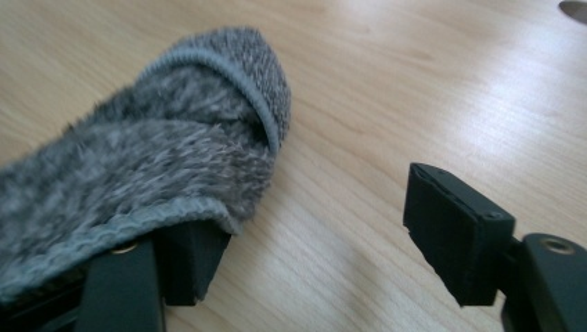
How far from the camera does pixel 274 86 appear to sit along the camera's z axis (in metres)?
0.117

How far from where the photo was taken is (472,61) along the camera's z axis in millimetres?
215

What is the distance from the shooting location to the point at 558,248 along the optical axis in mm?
63

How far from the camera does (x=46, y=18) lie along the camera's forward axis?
0.215 metres

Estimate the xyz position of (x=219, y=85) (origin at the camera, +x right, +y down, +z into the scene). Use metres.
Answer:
(-0.023, -0.026, 0.096)

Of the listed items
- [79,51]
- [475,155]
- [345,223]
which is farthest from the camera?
[79,51]

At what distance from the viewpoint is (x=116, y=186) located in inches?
2.75

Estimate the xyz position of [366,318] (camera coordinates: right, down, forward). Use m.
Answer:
(0.028, 0.059, 0.115)

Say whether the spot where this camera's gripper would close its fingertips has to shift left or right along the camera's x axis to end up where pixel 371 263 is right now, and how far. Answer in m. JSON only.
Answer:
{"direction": "right", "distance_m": 0.025}

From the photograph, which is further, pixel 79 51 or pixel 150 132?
pixel 79 51

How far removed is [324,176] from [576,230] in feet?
0.399

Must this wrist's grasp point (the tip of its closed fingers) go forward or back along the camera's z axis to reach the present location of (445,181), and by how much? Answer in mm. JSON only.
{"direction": "back", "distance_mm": 29}

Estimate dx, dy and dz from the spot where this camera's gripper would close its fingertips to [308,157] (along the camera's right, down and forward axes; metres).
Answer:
(-0.001, -0.011, 0.045)

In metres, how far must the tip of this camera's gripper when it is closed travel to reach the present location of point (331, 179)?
0.039

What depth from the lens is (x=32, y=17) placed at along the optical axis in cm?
21.5

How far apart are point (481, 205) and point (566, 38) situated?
0.881 ft

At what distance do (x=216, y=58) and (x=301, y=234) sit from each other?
0.261 ft

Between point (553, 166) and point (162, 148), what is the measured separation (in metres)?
0.195

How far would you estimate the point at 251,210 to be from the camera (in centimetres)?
10.3

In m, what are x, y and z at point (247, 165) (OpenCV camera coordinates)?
(-0.014, 0.000, 0.093)

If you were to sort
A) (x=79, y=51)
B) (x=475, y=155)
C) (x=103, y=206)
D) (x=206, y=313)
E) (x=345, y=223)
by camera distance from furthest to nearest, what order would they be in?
(x=79, y=51), (x=475, y=155), (x=345, y=223), (x=206, y=313), (x=103, y=206)

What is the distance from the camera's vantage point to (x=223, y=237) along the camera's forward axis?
9.3cm

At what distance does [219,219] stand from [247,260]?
0.053 metres

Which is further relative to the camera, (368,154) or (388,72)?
(388,72)

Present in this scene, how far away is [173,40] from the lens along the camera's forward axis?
20.9 centimetres

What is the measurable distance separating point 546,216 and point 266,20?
0.706ft

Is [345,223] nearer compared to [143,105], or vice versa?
[143,105]
